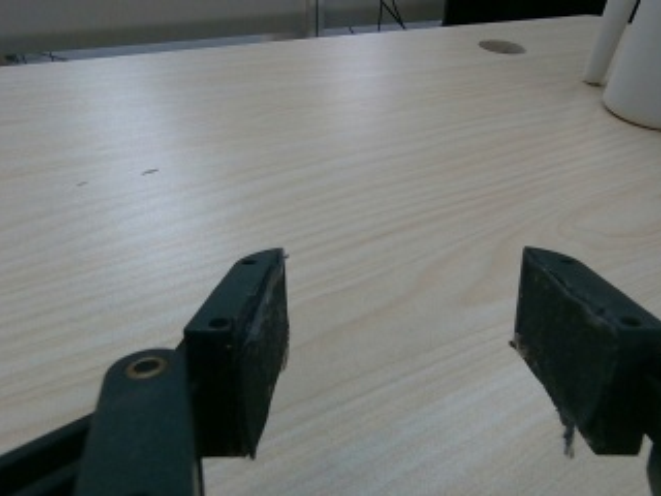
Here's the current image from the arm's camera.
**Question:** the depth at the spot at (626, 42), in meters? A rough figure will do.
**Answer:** 0.30 meters

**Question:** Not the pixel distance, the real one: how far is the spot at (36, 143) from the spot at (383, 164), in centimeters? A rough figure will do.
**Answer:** 21 centimeters

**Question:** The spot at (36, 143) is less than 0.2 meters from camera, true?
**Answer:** no

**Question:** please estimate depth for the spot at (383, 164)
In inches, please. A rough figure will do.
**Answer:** 10 inches

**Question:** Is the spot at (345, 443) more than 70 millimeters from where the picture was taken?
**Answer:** yes

